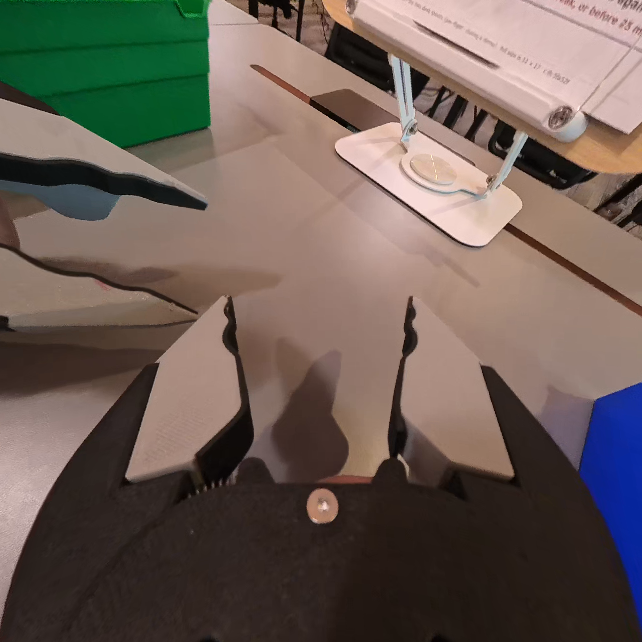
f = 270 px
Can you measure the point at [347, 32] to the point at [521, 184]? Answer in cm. 186.9 cm.
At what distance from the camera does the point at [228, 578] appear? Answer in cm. 4.1 cm.
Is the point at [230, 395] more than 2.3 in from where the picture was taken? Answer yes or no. Yes.
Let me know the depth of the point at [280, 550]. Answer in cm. 4.4 cm.
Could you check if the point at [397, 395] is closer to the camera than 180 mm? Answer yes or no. Yes.
